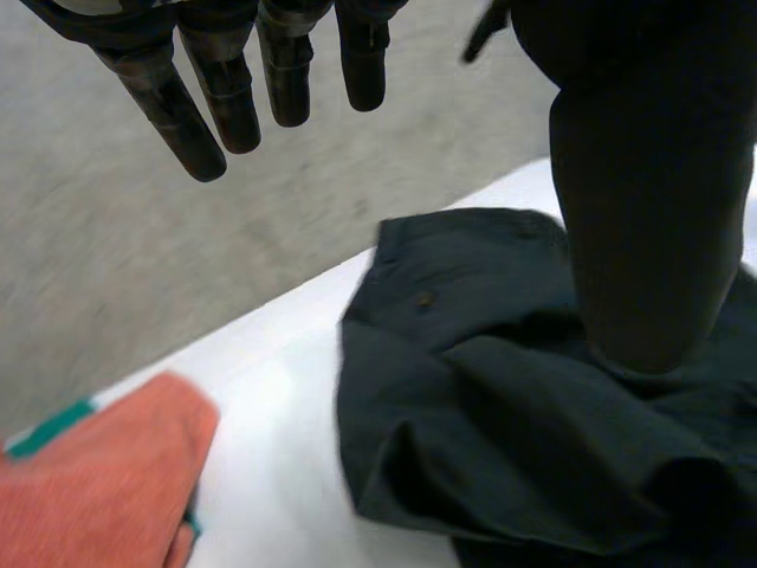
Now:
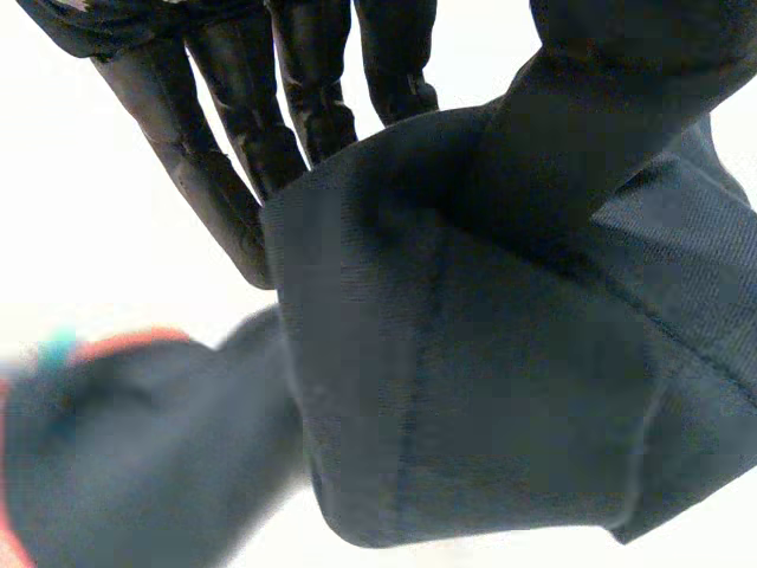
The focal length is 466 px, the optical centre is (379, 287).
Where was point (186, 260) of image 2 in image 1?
[223, 351]
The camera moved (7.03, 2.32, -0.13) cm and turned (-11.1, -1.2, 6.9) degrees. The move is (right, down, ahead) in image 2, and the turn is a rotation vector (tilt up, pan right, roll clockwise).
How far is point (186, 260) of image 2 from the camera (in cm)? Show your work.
Match in image 1: (223, 351)
Lens distortion: small
Without the rotation = (223, 351) rotated by (11.1, 1.2, -6.9) degrees = (239, 278)
Shift in x = 239 - 186 = 53 px
Pixels from centre = 239 - 379 = -140 px
Depth = (focal length * move right - pixels from centre * move ahead) / shift = (466 * 7.03 - (-140) * (-0.13)) / 53 = (3275.98 - 18.2) / 53 = 3257.78 / 53 = 61.5 cm
